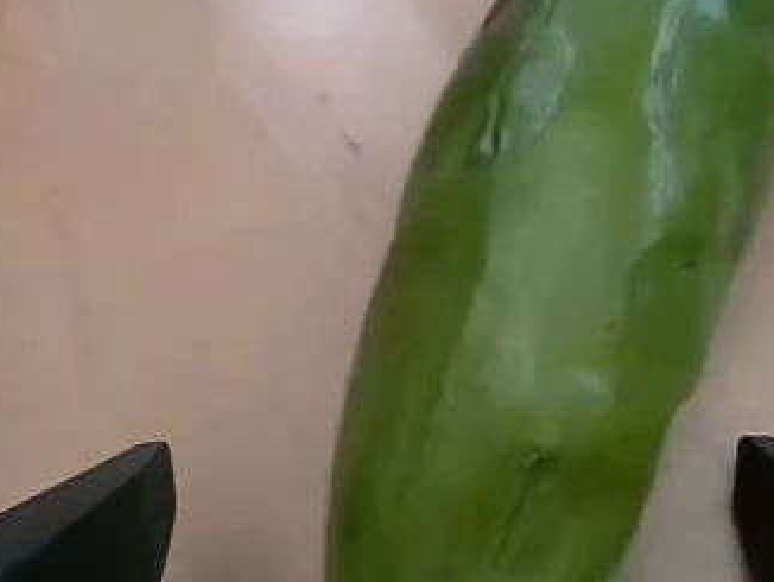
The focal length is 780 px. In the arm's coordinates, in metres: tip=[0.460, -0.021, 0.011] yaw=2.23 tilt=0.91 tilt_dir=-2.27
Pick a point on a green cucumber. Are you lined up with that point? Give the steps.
Green cucumber: pixel (573, 321)
Going straight down, the gripper lands at: (458, 479)
Error right in the image ≈ 0.019 m
Error up in the image ≈ 0.011 m
Image right, in the arm's axes = (cos(yaw), sin(yaw)) = (cos(2.23), sin(2.23)) = (-0.612, 0.790)
Image up, in the arm's axes = (-sin(yaw), cos(yaw)) = (-0.790, -0.612)
Move = error right × image right + error up × image up = 0.019 × (-0.612, 0.790) + 0.011 × (-0.790, -0.612) = (-0.020, 0.008) m
Goal = tip + move = (0.460, -0.021) + (-0.020, 0.008) = (0.440, -0.013) m
Distance to move = √((-0.020)² + 0.008²) = 0.022 m
Lined up (within 0.02 m)? 0.022 ≥ 0.02, so no
